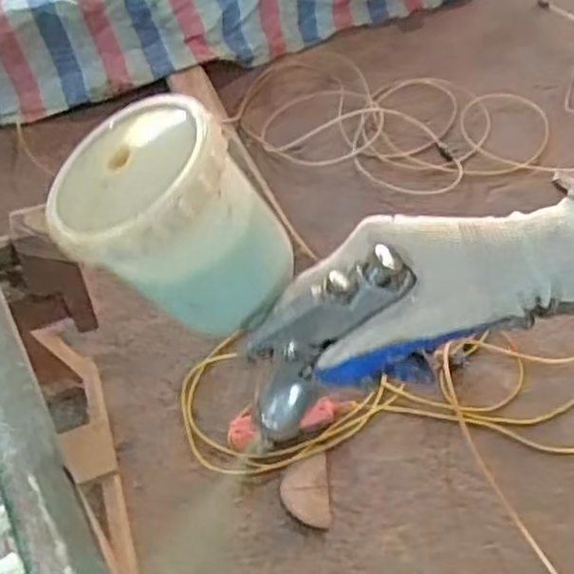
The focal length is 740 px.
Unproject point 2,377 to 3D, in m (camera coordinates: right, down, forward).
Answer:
(-0.282, 0.088, 0.786)

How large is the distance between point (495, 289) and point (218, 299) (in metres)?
0.14

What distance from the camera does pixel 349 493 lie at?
144.4cm

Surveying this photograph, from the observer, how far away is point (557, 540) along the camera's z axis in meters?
1.31

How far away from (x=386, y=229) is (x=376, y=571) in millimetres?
1131

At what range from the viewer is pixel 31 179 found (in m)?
1.92

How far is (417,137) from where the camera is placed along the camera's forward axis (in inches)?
79.02

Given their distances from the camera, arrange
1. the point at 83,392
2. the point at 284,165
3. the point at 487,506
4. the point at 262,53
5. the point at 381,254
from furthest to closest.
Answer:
the point at 262,53 → the point at 284,165 → the point at 83,392 → the point at 487,506 → the point at 381,254

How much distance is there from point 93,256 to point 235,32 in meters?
2.02

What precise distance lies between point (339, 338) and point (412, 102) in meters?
1.82

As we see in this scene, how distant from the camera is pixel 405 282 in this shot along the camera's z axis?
360mm

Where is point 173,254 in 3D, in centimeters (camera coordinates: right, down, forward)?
(-5.0, -1.5, 33.6)

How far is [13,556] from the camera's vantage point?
0.66 m

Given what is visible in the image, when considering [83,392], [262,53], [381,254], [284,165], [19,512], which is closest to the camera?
[381,254]

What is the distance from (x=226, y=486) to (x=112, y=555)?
9.16 inches

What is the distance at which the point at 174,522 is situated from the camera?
4.763 ft

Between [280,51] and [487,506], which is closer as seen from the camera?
[487,506]

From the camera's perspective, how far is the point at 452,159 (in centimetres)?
195.2

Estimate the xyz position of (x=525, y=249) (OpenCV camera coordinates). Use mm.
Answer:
(115, -18, 346)

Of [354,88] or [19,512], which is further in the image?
[354,88]

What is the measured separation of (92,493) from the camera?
4.636 feet

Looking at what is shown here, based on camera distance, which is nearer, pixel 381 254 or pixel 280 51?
pixel 381 254

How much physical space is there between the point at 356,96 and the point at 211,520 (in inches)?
49.59
